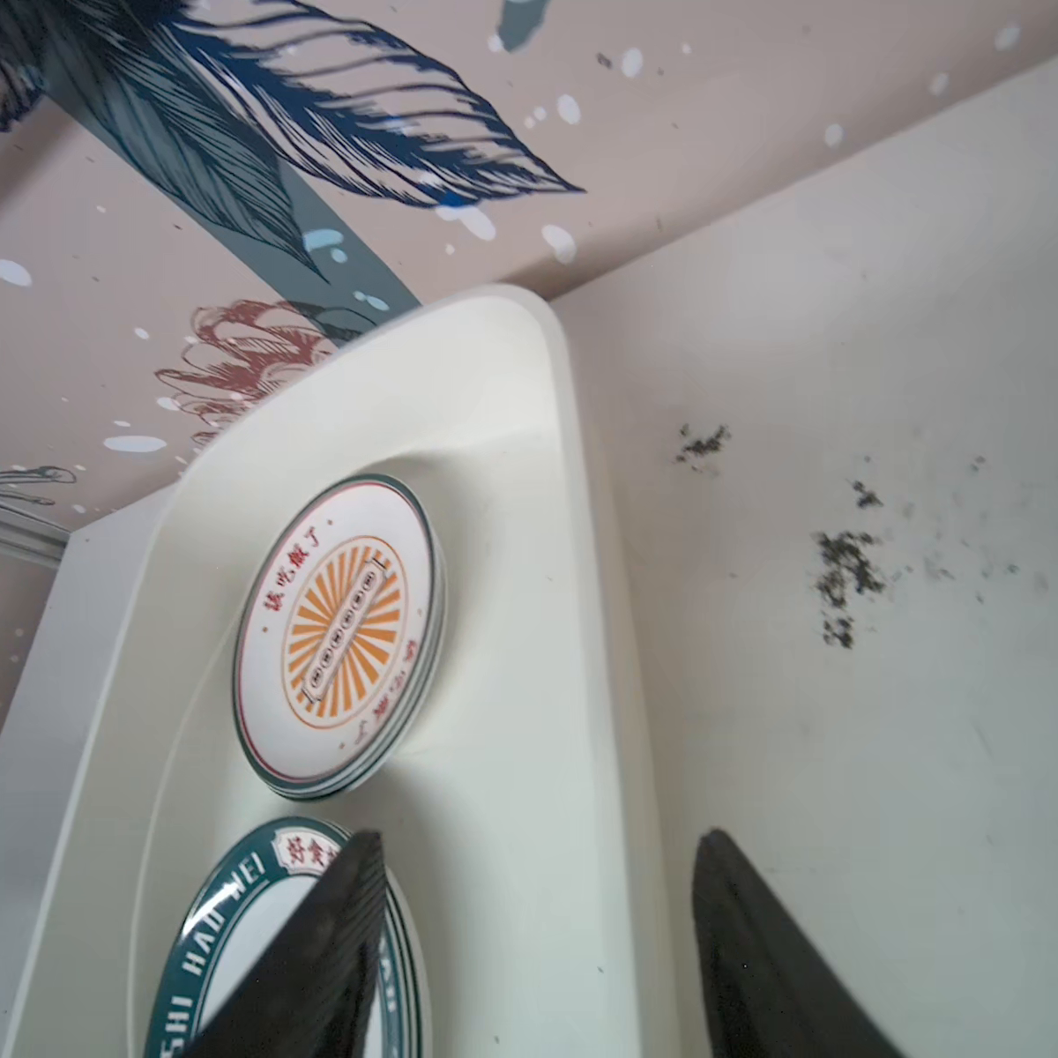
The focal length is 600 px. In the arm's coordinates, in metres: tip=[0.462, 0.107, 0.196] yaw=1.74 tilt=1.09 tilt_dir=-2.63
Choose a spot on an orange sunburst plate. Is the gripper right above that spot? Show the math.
Orange sunburst plate: at (341, 633)
Going straight down, the gripper lands at: (782, 873)
Gap right in the picture ≈ -0.230 m
Gap up in the picture ≈ 0.122 m
Picture right, in the arm's axes = (cos(yaw), sin(yaw)) = (cos(1.74), sin(1.74)) = (-0.168, 0.986)
Picture up, in the arm's axes = (-sin(yaw), cos(yaw)) = (-0.986, -0.168)
Move = gap right * picture right + gap up * picture up = -0.230 * (-0.168, 0.986) + 0.122 * (-0.986, -0.168) = (-0.082, -0.247) m
Goal = tip + move = (0.462, 0.107) + (-0.082, -0.247) = (0.380, -0.140) m
Distance to move = sqrt((-0.082)^2 + (-0.247)^2) = 0.260 m
Lined up (within 0.02 m)? 0.260 >= 0.02, so no
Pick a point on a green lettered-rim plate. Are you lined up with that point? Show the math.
Green lettered-rim plate: at (235, 935)
Going straight down, the gripper lands at: (782, 873)
Gap right in the picture ≈ -0.289 m
Gap up in the picture ≈ -0.026 m
Picture right, in the arm's axes = (cos(yaw), sin(yaw)) = (cos(1.74), sin(1.74)) = (-0.168, 0.986)
Picture up, in the arm's axes = (-sin(yaw), cos(yaw)) = (-0.986, -0.168)
Move = gap right * picture right + gap up * picture up = -0.289 * (-0.168, 0.986) + (-0.026) * (-0.986, -0.168) = (0.074, -0.281) m
Goal = tip + move = (0.462, 0.107) + (0.074, -0.281) = (0.536, -0.174) m
Distance to move = sqrt(0.074^2 + (-0.281)^2) = 0.291 m
Lined up (within 0.02 m)? 0.291 >= 0.02, so no
